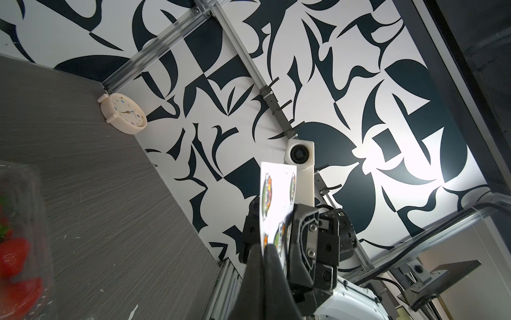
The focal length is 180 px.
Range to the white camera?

0.209 meters

